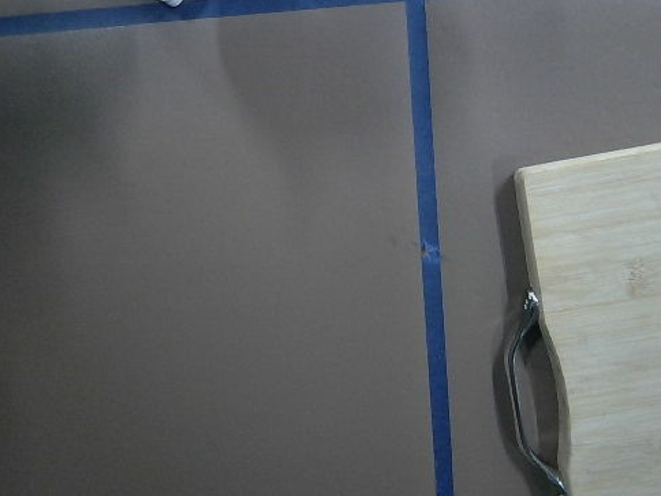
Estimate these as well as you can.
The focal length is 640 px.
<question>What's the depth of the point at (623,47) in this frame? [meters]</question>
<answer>Depth: 0.303 meters.</answer>
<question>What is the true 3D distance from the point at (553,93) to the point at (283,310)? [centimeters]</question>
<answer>Approximately 17.4 centimeters.</answer>
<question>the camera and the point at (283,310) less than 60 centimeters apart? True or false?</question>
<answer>true</answer>
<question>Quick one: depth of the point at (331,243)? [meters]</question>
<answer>Around 0.324 meters.</answer>
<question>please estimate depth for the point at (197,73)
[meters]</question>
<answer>Somewhere near 0.316 meters.</answer>
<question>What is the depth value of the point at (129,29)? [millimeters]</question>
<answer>The point at (129,29) sits about 315 millimeters away.</answer>
